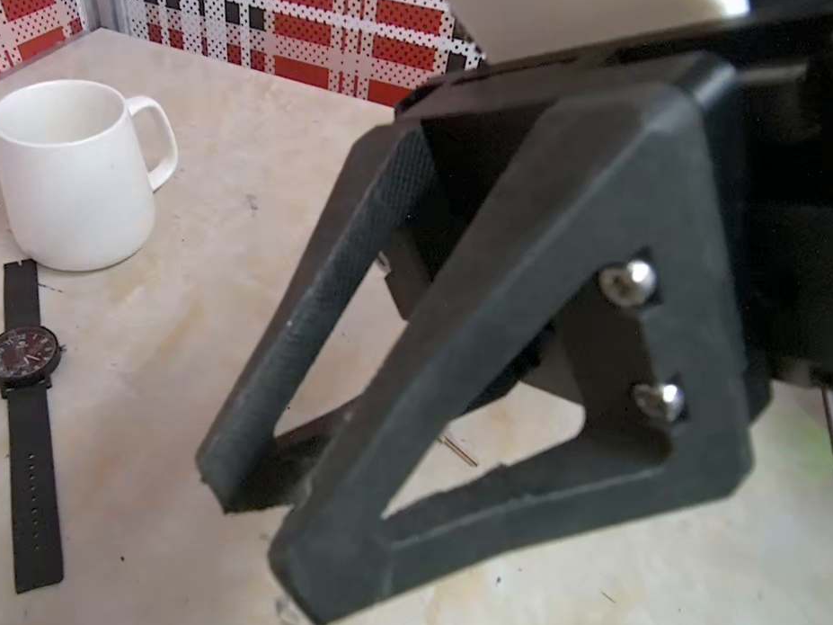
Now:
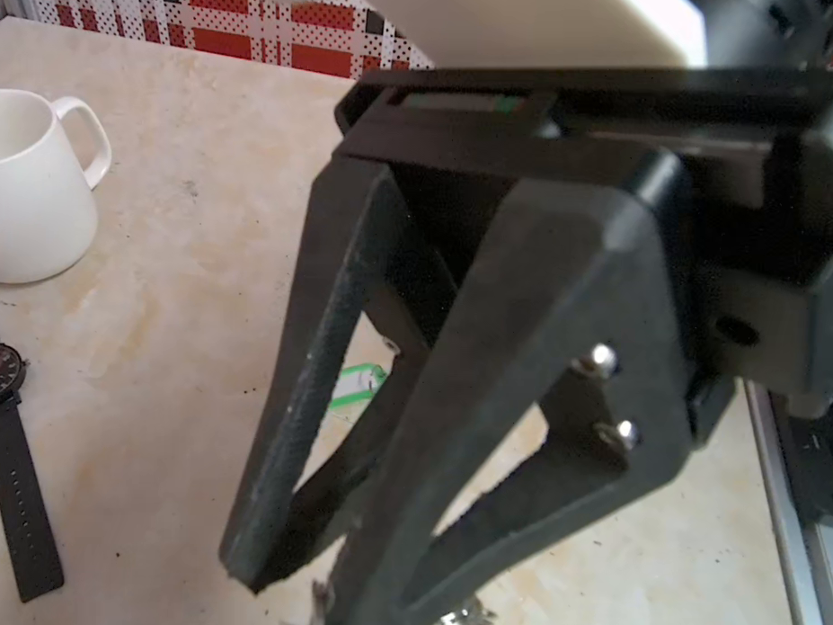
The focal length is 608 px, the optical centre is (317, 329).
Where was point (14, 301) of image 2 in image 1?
[62, 288]
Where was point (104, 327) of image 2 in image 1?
[145, 325]
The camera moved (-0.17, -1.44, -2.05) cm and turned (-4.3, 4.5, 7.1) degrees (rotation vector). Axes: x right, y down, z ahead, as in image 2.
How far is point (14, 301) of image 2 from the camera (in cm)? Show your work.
In image 1: (62, 288)
Lens distortion: small
Without the rotation = (62, 288) rotated by (4.3, -4.5, -7.1) degrees = (-4, 276)
Shift in y = 276 - 301 = -25 px
Pixels from centre = 276 - 329 = -53 px
Depth = (focal length × move down - pixels from centre × move ahead) / shift = (608 × (-1.44) - (-53) × (-2.05)) / (-25) = (-875.52 - 108.65) / (-25) = -984.17 / (-25) = 39.4 cm
